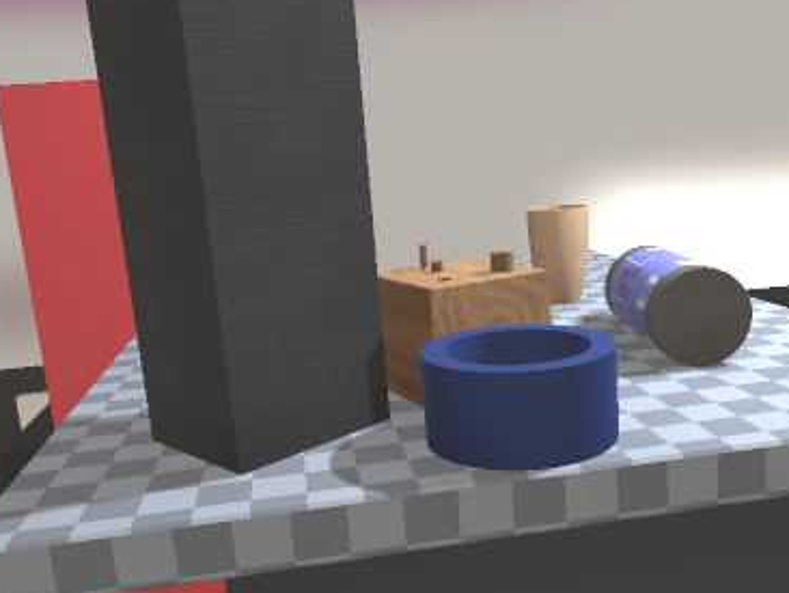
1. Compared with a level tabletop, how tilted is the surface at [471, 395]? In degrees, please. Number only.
90
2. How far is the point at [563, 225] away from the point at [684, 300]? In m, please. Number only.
0.23
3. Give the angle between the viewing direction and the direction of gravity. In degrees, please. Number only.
80
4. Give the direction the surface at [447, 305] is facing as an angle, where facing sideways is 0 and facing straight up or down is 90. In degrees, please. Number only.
0
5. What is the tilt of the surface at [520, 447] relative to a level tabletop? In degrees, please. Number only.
90
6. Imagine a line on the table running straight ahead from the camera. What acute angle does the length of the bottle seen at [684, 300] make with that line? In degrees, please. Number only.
1
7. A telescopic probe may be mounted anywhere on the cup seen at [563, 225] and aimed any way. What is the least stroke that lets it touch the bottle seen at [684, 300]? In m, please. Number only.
0.06
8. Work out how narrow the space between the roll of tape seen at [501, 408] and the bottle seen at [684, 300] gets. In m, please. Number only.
0.09
